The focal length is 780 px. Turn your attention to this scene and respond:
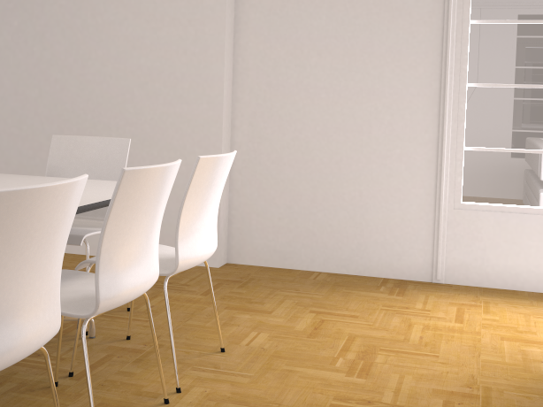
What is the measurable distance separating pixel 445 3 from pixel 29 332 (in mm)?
3794

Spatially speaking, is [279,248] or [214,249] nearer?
[214,249]

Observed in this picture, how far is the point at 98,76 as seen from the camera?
5.51 meters

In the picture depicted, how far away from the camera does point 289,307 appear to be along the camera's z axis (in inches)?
176

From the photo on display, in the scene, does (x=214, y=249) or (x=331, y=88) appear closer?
(x=214, y=249)

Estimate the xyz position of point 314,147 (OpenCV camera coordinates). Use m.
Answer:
(0.29, -0.38, 5.34)

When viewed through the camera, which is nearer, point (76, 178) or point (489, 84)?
point (76, 178)

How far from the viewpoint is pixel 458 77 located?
5.04m

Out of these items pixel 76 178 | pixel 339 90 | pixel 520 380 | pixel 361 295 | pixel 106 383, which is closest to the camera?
pixel 76 178

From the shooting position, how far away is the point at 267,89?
5381 mm

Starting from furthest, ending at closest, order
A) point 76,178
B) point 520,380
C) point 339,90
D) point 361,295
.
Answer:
point 339,90
point 361,295
point 520,380
point 76,178

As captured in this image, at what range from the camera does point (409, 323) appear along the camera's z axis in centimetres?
424

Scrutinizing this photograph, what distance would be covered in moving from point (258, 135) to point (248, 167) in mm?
236

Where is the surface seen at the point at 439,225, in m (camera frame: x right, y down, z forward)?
(1.09, 0.14, 5.17)

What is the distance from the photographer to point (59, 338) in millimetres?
3075

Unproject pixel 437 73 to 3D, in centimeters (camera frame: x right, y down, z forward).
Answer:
(107, -84, 507)

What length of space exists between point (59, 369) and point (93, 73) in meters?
2.76

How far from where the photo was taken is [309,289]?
193 inches

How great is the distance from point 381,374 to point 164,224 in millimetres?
2473

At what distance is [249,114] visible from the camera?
17.8 feet

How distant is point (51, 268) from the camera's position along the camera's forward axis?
2.13m

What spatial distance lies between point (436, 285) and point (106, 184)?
7.87 feet

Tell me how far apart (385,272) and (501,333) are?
1274mm
